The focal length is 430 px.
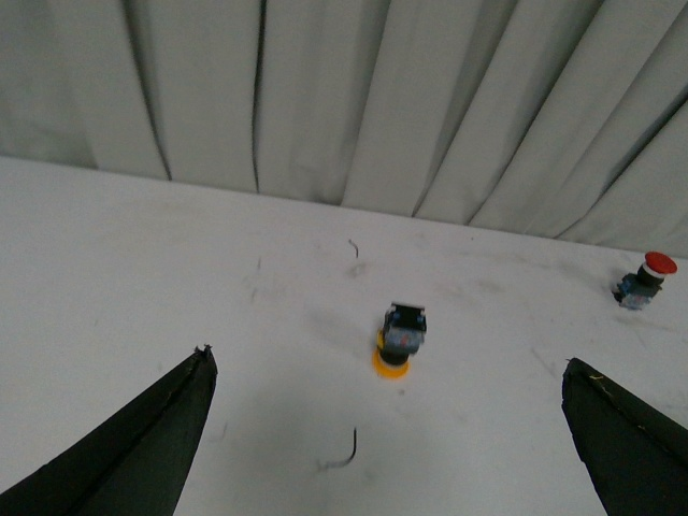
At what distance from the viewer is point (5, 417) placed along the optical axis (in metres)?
0.339

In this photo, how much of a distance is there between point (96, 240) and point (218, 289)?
0.163 m

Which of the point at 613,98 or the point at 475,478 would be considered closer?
the point at 475,478

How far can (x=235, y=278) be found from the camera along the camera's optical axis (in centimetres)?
49.2

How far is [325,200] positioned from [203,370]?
1.773 feet

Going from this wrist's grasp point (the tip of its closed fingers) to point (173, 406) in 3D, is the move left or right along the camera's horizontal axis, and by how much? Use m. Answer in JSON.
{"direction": "left", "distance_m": 0.041}

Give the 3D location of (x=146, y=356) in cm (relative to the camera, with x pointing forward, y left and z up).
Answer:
(40.1, 18.6, -8.7)

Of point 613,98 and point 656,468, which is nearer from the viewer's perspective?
point 656,468

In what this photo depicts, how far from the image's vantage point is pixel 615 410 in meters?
0.081

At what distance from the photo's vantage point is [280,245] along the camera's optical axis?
21.38 inches

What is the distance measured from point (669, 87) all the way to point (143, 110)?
595 millimetres

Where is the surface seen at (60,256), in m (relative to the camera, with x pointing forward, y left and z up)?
(0.473, 0.316, 0.009)

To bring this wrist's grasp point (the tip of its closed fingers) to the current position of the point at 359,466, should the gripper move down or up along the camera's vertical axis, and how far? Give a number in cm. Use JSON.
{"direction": "down", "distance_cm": 14.8}

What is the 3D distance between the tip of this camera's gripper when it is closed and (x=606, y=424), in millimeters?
47

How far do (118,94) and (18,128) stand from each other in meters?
0.175

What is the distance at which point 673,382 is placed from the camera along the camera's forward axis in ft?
1.600

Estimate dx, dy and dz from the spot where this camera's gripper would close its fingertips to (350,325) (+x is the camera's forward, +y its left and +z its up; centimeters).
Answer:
(36.7, 0.2, -4.5)

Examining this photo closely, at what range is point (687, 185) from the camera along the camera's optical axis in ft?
1.823

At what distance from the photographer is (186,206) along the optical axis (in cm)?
56.8

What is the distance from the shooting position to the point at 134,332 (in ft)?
1.370

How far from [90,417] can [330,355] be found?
0.707 feet

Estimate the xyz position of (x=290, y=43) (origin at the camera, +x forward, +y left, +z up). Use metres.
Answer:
(0.447, 0.056, 0.232)

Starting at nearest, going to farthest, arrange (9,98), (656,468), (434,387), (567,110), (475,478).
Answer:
(656,468) < (475,478) < (434,387) < (567,110) < (9,98)

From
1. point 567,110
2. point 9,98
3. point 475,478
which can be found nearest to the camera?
point 475,478

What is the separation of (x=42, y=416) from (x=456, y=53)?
0.506 meters

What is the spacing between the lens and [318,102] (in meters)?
0.499

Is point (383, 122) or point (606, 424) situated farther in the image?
point (383, 122)
